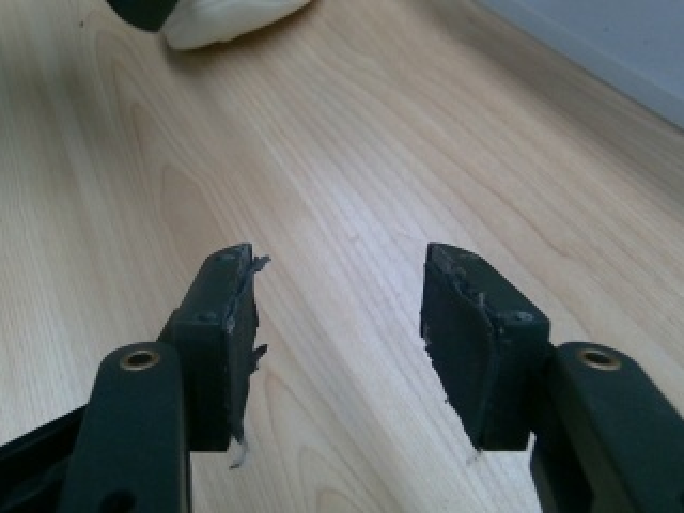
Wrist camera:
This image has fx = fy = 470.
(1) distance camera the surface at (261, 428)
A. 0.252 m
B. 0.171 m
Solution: B
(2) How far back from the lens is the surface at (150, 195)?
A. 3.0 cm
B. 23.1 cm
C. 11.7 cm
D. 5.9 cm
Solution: B
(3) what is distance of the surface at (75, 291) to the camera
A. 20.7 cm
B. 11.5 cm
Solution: A
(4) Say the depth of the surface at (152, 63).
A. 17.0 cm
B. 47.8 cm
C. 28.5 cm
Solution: C
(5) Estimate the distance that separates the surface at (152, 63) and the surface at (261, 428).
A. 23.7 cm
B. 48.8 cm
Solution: A
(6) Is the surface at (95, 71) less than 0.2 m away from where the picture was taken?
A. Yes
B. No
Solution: B
